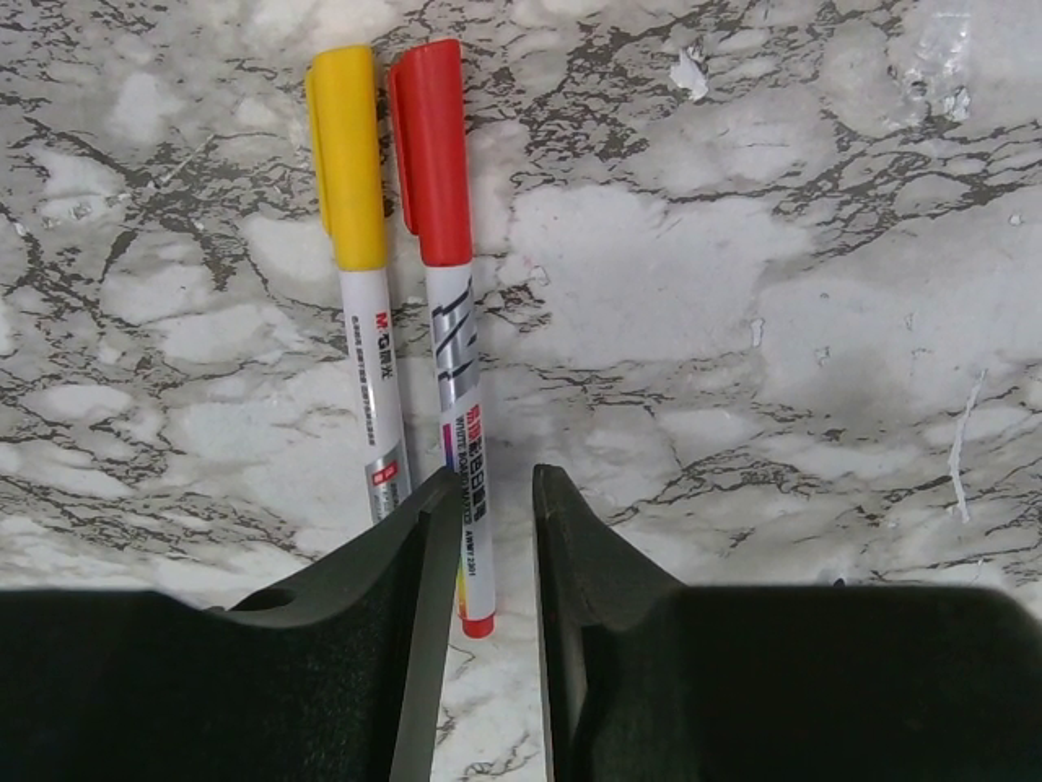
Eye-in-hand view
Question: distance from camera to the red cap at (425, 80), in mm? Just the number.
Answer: 117

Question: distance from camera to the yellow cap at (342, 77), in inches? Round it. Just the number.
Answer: 5

